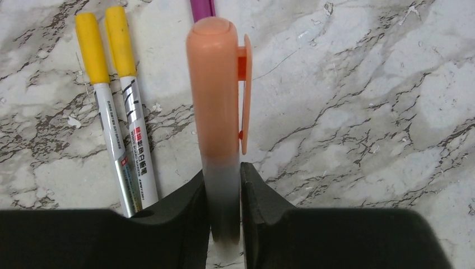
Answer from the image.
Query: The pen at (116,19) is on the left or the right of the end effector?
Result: left
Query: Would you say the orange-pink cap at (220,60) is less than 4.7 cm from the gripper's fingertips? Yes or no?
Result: no
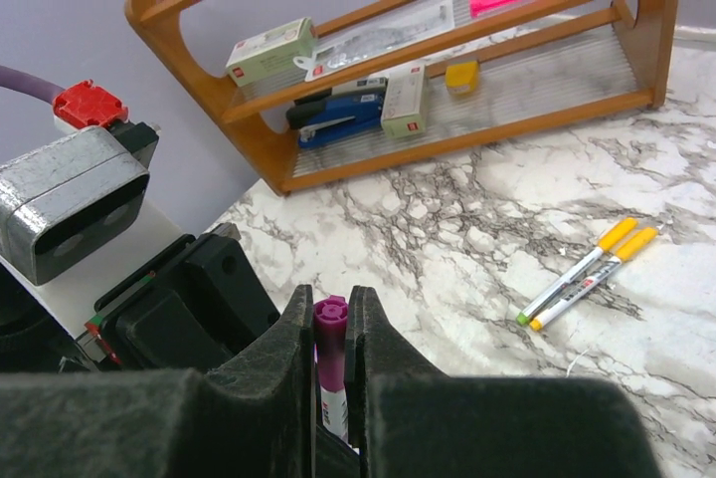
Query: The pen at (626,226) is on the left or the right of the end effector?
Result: right
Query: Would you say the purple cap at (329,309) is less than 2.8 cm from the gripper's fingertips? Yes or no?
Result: yes
